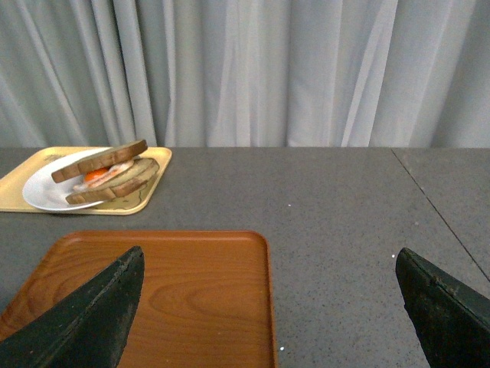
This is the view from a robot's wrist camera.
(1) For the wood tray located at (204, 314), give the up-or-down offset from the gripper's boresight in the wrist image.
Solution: Down: 23.0 cm.
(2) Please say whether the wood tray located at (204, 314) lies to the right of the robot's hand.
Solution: No.
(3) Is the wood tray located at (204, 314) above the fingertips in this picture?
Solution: No.
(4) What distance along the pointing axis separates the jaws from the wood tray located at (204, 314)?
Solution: Approx. 15.2 cm.
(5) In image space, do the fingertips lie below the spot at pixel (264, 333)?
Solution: No.
